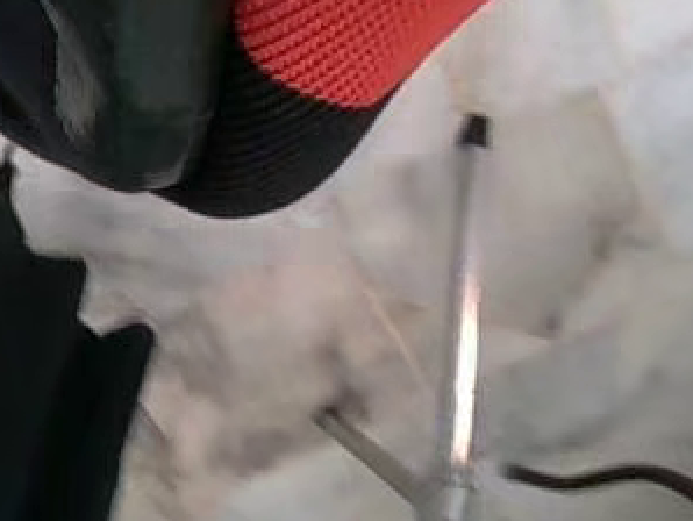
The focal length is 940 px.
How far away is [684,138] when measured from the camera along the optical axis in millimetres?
989

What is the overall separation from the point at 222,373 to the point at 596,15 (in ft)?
1.664

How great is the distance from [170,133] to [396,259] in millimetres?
938

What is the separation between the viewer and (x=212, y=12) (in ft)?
0.206

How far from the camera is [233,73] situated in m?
0.068

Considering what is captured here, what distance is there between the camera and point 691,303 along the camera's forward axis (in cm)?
111.4

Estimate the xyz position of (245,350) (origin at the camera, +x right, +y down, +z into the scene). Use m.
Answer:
(-0.111, 0.097, 1.026)

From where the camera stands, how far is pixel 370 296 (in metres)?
1.037

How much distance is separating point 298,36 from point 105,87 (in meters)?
0.014

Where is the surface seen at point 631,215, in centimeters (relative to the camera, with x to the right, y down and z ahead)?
(28.7, -4.8, 103.4)

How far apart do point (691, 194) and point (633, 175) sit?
68mm

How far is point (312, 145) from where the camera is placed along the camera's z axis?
0.254 feet

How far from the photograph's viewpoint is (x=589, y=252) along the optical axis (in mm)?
1050

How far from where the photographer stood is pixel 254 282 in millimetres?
1019

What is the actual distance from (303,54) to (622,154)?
3.169 feet

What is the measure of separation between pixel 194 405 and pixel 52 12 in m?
0.946

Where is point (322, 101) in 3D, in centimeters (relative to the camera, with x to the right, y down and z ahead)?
(-0.2, -1.2, 7.1)

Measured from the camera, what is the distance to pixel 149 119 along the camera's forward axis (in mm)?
69
